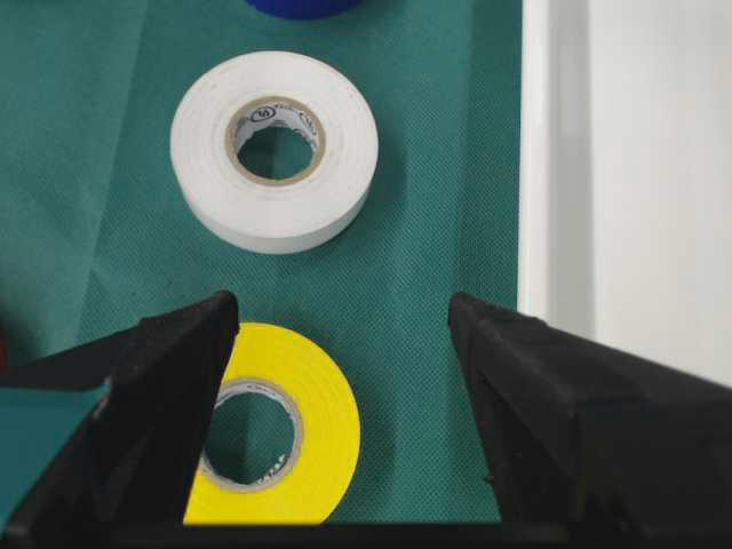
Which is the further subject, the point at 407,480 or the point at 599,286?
the point at 599,286

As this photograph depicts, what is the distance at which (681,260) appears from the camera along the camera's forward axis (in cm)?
29.2

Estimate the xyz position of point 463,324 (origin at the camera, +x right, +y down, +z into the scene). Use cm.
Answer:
(2.0, 0.8, 14.3)

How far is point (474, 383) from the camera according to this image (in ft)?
0.46

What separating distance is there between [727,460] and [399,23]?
269mm

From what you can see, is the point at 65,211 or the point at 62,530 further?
the point at 65,211

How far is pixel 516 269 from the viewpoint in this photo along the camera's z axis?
28.5cm

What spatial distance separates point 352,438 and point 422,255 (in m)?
0.08

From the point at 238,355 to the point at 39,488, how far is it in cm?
16.9

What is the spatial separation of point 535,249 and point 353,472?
9.7 centimetres

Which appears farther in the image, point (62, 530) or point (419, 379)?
point (419, 379)

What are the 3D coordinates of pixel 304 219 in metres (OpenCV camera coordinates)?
(-0.020, -0.023, 0.262)

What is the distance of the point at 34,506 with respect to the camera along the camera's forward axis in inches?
3.03

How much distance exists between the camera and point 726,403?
0.09 meters

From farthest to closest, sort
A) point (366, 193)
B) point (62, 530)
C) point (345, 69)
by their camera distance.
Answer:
point (345, 69)
point (366, 193)
point (62, 530)

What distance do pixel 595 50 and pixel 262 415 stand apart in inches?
8.21

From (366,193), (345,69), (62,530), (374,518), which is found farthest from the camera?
(345,69)

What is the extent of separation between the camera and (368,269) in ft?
0.91

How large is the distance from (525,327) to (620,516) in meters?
0.05

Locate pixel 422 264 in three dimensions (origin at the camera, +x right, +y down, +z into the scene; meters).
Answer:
(0.023, -0.008, 0.282)

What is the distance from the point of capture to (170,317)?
0.424ft

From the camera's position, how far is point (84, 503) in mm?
84

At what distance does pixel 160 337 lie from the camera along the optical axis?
0.381ft
